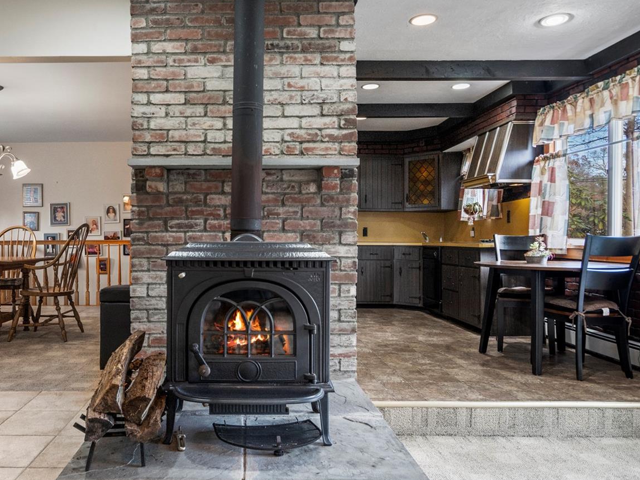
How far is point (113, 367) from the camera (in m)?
1.92
